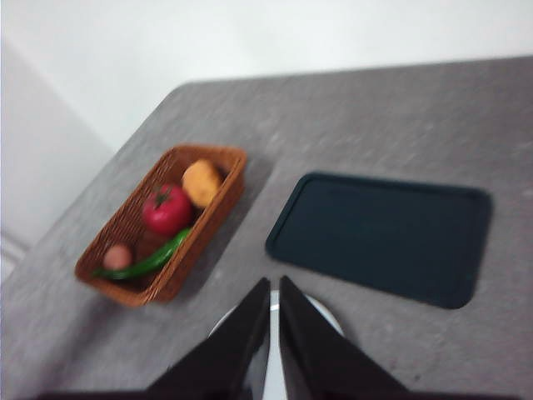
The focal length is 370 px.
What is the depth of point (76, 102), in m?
1.122
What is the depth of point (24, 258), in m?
0.781
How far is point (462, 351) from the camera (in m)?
0.369
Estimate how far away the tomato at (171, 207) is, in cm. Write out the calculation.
Real size ≈ 7.8 cm
Edge pixels: (147, 224), (187, 197)
Size in the image = √((187 - 147)² + (224 - 197)²) = 48 px
Depth = focal length · real size / size in the image = 370 · 7.8 / 48 = 60.1 cm
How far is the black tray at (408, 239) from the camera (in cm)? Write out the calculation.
Real size ≈ 26.7 cm
Edge pixels: (285, 207), (481, 253)
Size in the image = √((481 - 285)² + (253 - 207)²) = 201 px
Depth = focal length · real size / size in the image = 370 · 26.7 / 201 = 49.1 cm
